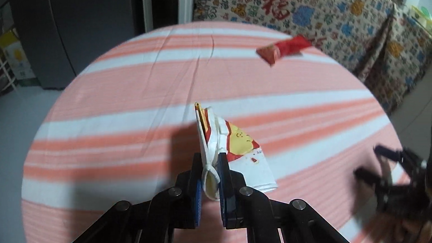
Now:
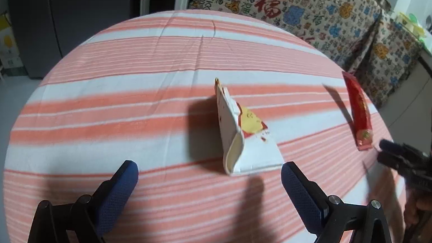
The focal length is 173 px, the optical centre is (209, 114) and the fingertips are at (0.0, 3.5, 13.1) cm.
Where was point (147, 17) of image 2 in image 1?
[144, 37]
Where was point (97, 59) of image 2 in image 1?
[93, 93]
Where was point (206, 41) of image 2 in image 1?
[202, 63]
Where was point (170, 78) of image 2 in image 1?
[161, 115]
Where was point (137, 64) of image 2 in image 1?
[130, 98]
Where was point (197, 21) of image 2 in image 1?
[195, 39]
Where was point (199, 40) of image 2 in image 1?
[194, 64]
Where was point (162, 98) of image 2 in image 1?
[152, 138]
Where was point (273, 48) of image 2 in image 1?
[277, 64]
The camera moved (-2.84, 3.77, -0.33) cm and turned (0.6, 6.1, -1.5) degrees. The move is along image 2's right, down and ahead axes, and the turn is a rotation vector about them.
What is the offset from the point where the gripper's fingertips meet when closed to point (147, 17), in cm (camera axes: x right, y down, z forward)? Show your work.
Same point in image 1: (144, 37)
Lens distortion: too large to triangulate
Depth by eye ≈ 26.0 cm
Right of the camera ≈ -11.2 cm
Down from the camera ≈ -17.4 cm
Offset = (right, down, depth) − fingertips = (-11.2, -17.4, 26.0) − (0.0, 3.5, 13.1) = (-11.2, -20.9, 12.9) cm
Would closing now pinch that exact spot? no
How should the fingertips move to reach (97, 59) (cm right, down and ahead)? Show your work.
Same point in image 1: (93, 93)
Lens distortion: large, but it has little effect on this depth
Without the rotation = (93, 93) rotated by (-0.6, -6.1, 1.5) degrees = (65, 90)
Parallax in x = 65 − 97 = -32 px
Pixels from centre = 65 − 209 = -144 px
Depth = (focal length × move right − pixels from centre × move ahead) ÷ parallax = (173 × (-2.84) − (-144) × (-0.33)) ÷ (-32) = (-491.32 − 47.52) ÷ (-32) = -538.84 ÷ (-32) = 16.8 cm
Right of the camera ≈ -13.5 cm
Down from the camera ≈ -6.6 cm
Offset = (right, down, depth) − fingertips = (-13.5, -6.6, 16.8) − (0.0, 3.5, 13.1) = (-13.5, -10.1, 3.7) cm
Would closing now pinch that exact spot? no
